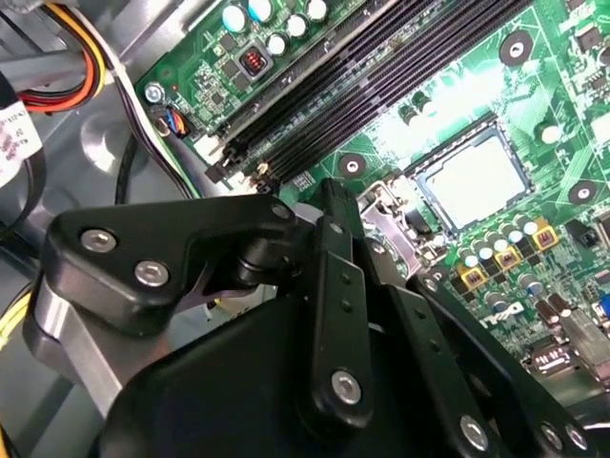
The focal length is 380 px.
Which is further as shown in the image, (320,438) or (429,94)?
(429,94)

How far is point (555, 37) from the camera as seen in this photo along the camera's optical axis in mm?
139

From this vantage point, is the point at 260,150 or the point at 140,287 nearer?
the point at 140,287

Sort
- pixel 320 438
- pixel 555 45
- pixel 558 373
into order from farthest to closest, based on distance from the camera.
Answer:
1. pixel 558 373
2. pixel 555 45
3. pixel 320 438

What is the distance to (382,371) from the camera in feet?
0.27

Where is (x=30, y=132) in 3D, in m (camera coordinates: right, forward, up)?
(-0.069, 0.094, 0.024)

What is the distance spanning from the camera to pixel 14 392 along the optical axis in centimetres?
15.5

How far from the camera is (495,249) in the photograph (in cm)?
17.5

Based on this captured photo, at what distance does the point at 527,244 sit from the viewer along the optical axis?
0.597 feet

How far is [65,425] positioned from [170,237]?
0.14 metres

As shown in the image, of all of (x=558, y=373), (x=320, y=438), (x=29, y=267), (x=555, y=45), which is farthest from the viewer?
(x=558, y=373)

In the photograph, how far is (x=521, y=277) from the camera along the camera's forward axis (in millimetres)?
192

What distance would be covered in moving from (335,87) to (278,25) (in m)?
0.03

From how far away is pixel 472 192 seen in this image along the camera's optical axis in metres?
0.16

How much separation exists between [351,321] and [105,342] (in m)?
0.05

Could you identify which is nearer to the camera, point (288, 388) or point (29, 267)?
point (288, 388)

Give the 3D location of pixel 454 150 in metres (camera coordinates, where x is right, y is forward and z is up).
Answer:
(0.062, 0.156, 0.032)

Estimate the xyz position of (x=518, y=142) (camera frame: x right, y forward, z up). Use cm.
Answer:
(9.1, 15.9, 3.6)

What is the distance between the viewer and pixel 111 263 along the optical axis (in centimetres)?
6.9

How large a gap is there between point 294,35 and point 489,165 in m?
0.10

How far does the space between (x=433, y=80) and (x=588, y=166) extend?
8.2 centimetres

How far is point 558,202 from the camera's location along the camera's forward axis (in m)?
0.17
